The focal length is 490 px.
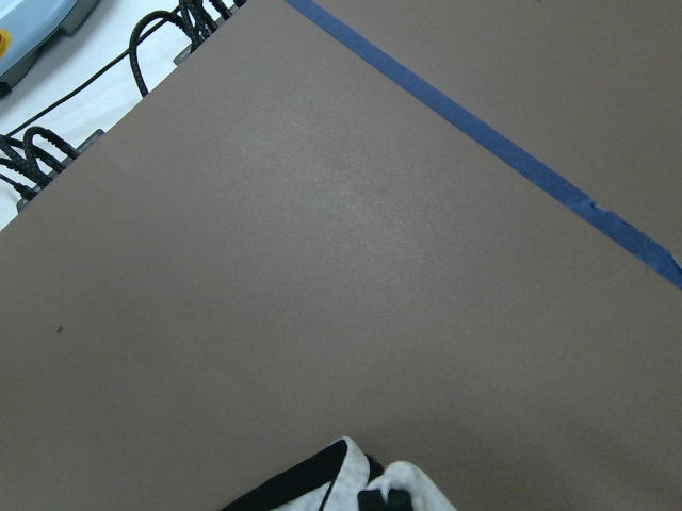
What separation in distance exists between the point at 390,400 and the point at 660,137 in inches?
6.49

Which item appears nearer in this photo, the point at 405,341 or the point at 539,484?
the point at 539,484

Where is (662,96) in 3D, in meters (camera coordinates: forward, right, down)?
(0.223, 0.145, -0.072)

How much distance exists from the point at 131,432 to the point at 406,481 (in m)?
0.133

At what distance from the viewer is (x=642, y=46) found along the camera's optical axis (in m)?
0.234

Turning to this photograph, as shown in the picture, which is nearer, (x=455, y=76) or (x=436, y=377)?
(x=436, y=377)

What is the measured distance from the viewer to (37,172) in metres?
0.309

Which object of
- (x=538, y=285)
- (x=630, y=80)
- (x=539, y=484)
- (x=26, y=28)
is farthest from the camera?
(x=26, y=28)

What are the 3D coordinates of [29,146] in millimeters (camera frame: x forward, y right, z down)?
(323, -206, -71)

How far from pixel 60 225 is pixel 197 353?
119 millimetres

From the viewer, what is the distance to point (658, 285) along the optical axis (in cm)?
19.7

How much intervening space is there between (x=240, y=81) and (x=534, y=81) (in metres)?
0.159

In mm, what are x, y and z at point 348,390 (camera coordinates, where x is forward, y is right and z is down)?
(209, 3, 58)

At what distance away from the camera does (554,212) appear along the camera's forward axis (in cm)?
21.6

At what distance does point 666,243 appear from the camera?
201 mm

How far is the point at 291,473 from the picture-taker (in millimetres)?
197

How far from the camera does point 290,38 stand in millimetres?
285

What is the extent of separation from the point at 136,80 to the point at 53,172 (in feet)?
0.321

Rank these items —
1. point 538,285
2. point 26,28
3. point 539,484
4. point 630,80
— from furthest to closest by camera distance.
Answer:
point 26,28 > point 630,80 > point 538,285 > point 539,484

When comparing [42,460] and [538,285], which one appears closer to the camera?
[538,285]

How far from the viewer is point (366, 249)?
0.230 metres

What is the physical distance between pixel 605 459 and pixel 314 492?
0.355ft

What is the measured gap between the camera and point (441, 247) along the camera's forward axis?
0.222 meters
